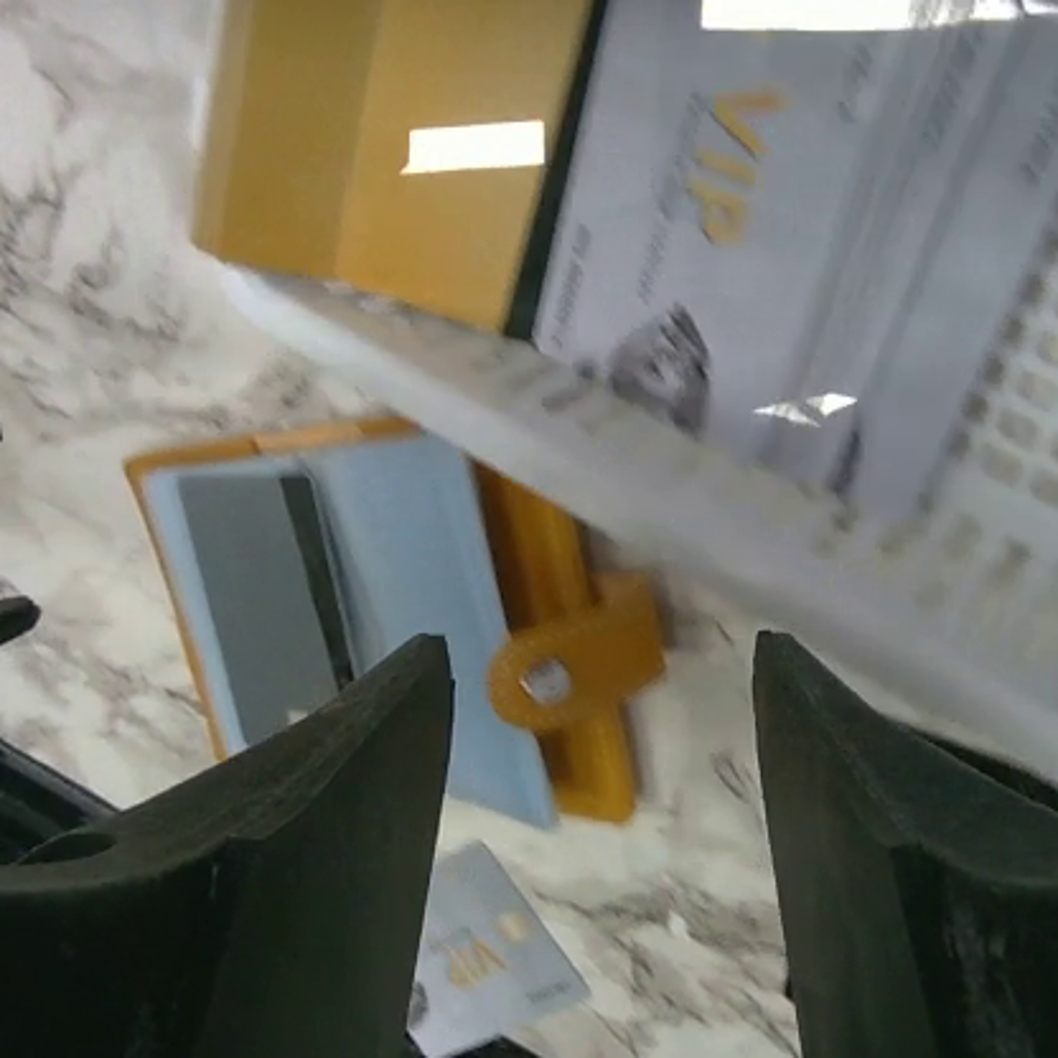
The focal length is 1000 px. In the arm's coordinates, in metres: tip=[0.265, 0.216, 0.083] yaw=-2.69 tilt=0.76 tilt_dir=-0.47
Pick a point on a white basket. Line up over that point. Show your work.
White basket: at (957, 606)
Going straight down, the gripper lands at: (775, 534)
Gap right in the image ≈ 0.041 m
Gap up in the image ≈ 0.000 m
Image right, in the arm's axes = (cos(yaw), sin(yaw)) = (cos(-2.69), sin(-2.69)) = (-0.900, -0.436)
Image up, in the arm's axes = (-sin(yaw), cos(yaw)) = (0.436, -0.900)
Move = gap right * image right + gap up * image up = 0.041 * (-0.900, -0.436) + 0.000 * (0.436, -0.900) = (-0.037, -0.018) m
New position = tip + move = (0.265, 0.216) + (-0.037, -0.018) = (0.228, 0.198) m
Distance to move = sqrt((-0.037)^2 + (-0.018)^2) = 0.041 m
Lined up before moving (within 0.02 m)? 0.041 >= 0.02, so no
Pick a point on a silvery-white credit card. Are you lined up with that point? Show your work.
Silvery-white credit card: at (494, 975)
Going straight down, the gripper lands at: (775, 534)
Gap right in the image ≈ -0.088 m
Gap up in the image ≈ -0.151 m
Image right, in the arm's axes = (cos(yaw), sin(yaw)) = (cos(-2.69), sin(-2.69)) = (-0.900, -0.436)
Image up, in the arm's axes = (-sin(yaw), cos(yaw)) = (0.436, -0.900)
Move = gap right * image right + gap up * image up = -0.088 * (-0.900, -0.436) + (-0.151) * (0.436, -0.900) = (0.013, 0.174) m
New position = tip + move = (0.265, 0.216) + (0.013, 0.174) = (0.278, 0.390) m
Distance to move = sqrt(0.013^2 + 0.174^2) = 0.174 m
Lined up (within 0.02 m)? 0.174 >= 0.02, so no
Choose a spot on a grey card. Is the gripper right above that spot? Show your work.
Grey card: at (281, 652)
Going straight down, the gripper lands at: (775, 534)
Gap right in the image ≈ -0.142 m
Gap up in the image ≈ -0.052 m
Image right, in the arm's axes = (cos(yaw), sin(yaw)) = (cos(-2.69), sin(-2.69)) = (-0.900, -0.436)
Image up, in the arm's axes = (-sin(yaw), cos(yaw)) = (0.436, -0.900)
Move = gap right * image right + gap up * image up = -0.142 * (-0.900, -0.436) + (-0.052) * (0.436, -0.900) = (0.105, 0.109) m
New position = tip + move = (0.265, 0.216) + (0.105, 0.109) = (0.370, 0.325) m
Distance to move = sqrt(0.105^2 + 0.109^2) = 0.151 m
Lined up (within 0.02 m)? 0.151 >= 0.02, so no
